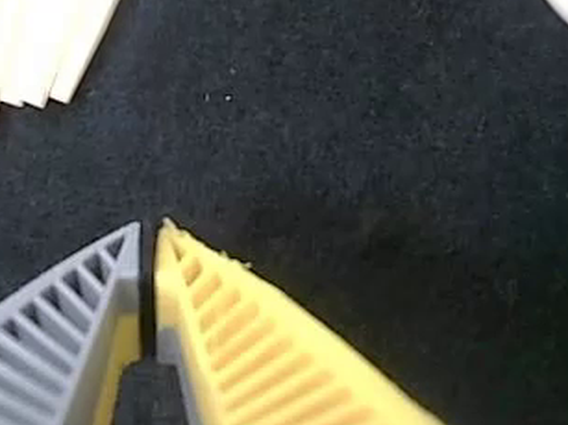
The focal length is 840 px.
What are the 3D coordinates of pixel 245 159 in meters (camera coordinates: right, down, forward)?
(-0.007, -0.009, 0.148)

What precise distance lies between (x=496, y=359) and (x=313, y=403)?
5.5cm

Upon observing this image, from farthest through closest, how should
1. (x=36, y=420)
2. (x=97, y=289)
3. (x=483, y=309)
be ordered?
1. (x=483, y=309)
2. (x=97, y=289)
3. (x=36, y=420)

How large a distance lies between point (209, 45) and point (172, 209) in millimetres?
31

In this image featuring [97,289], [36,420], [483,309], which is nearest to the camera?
[36,420]

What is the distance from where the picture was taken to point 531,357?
0.143 metres

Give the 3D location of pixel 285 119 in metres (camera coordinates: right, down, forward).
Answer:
(0.000, -0.016, 0.148)

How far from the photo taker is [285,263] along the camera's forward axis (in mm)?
146

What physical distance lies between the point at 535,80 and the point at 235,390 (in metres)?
0.079

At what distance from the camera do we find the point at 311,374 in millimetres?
101

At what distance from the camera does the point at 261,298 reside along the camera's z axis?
4.52 inches

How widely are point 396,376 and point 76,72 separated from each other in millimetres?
76

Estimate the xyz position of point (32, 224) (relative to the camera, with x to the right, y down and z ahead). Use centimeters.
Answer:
(-4.5, 0.2, 14.9)

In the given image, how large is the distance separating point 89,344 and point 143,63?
0.208 ft

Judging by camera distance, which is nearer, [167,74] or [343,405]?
[343,405]

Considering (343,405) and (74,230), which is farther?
(74,230)

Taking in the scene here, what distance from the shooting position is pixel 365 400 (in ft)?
0.319

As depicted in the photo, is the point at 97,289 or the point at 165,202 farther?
the point at 165,202

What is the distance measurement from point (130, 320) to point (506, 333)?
6.2cm

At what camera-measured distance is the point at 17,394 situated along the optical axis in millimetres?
95

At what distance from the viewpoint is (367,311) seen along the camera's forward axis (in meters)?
0.145

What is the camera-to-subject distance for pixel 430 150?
146mm

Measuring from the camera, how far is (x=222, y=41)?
150 millimetres
